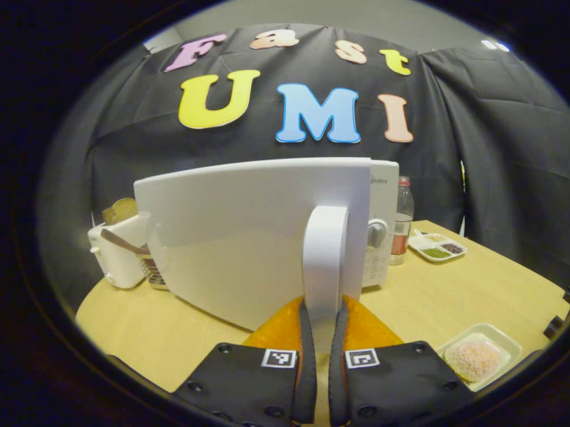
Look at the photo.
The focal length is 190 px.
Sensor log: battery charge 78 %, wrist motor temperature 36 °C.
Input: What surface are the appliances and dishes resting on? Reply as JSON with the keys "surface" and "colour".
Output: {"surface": "wooden table", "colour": "light yellowish brown"}
Input: distance camera the door located at (239,236)
Give it in cm.
Output: roughly 14.7 cm
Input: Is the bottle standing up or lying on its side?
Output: The bottle is standing upright.
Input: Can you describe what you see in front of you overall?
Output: My gripper is at the handle of a white microwave. There is a bottle and some dishes of food to the right, and a white appliance to the left. Behind everything, a dark curtain carries colourful letters reading "Fast UMI".
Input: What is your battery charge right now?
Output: My battery charge is 78 %.
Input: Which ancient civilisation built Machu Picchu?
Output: The Inca
